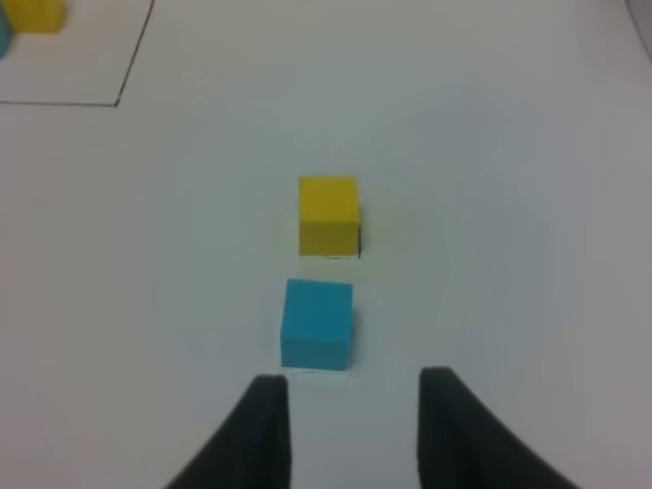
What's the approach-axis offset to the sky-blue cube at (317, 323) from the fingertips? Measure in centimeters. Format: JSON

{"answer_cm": 22.0}

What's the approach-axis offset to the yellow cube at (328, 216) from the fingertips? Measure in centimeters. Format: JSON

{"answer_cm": 28.9}

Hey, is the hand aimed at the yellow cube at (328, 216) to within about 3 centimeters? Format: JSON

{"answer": false}

